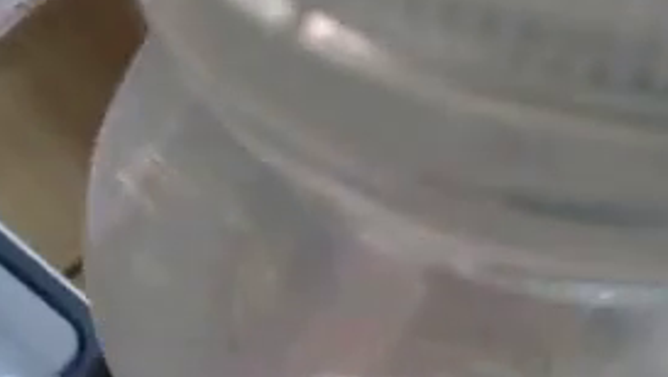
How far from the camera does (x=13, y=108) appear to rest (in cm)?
42.0

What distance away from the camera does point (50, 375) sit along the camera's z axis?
0.355 meters

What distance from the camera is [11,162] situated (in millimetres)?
407

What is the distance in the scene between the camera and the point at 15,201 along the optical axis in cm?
39.9

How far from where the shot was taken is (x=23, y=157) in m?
0.411

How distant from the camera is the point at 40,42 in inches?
17.51

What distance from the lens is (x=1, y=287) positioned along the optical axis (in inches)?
14.19
